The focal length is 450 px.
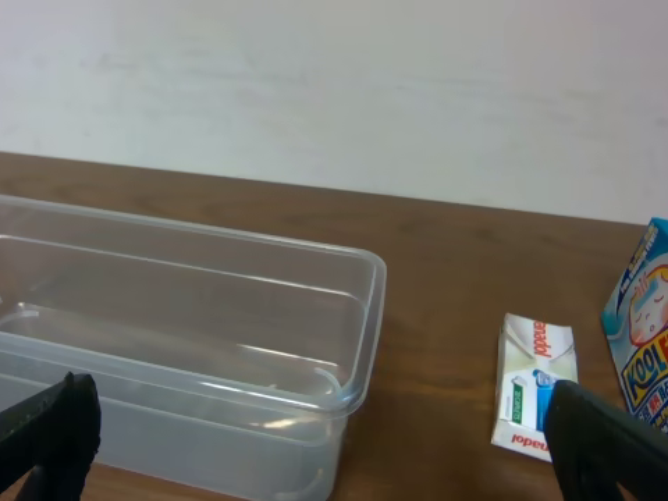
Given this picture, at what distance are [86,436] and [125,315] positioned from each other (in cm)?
29.5

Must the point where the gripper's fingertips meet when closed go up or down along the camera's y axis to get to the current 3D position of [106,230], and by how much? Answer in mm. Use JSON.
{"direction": "up", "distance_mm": 49}

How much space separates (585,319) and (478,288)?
0.095 meters

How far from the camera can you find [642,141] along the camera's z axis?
0.538 meters

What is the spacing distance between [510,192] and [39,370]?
54.8 centimetres

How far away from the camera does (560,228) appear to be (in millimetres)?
570

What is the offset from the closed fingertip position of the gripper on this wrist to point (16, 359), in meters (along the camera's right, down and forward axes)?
(-0.156, 0.020, 0.125)

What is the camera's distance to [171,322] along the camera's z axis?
354 mm

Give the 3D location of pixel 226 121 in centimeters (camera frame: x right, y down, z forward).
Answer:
(-14.6, -17.5, 60.7)

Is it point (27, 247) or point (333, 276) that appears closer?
point (333, 276)

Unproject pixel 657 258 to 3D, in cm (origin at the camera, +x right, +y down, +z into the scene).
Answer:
(24.1, 0.6, 34.1)

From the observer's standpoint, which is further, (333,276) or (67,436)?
(333,276)

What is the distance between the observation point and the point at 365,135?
1.925 ft

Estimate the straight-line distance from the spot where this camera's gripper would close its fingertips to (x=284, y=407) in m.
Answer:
0.104

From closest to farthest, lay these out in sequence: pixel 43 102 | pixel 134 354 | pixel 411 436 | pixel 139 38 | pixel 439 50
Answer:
pixel 411 436 → pixel 134 354 → pixel 439 50 → pixel 139 38 → pixel 43 102

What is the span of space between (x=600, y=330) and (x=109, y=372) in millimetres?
388

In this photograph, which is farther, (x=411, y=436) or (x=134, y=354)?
(x=134, y=354)

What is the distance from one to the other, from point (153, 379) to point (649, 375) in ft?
1.033

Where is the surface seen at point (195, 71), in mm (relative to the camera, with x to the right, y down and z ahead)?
(-180, -233, 579)

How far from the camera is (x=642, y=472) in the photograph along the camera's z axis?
0.070m

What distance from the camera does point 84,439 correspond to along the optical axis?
89 mm

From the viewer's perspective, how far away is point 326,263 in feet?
0.976

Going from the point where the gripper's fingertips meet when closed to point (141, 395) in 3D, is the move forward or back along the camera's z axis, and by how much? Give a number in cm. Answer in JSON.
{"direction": "forward", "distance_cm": 11.4}

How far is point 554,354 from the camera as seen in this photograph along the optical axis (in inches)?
12.68

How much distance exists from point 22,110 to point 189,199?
12.42 inches

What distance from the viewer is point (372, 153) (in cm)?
59.7

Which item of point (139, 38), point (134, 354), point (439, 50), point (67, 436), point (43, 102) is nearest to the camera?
point (67, 436)
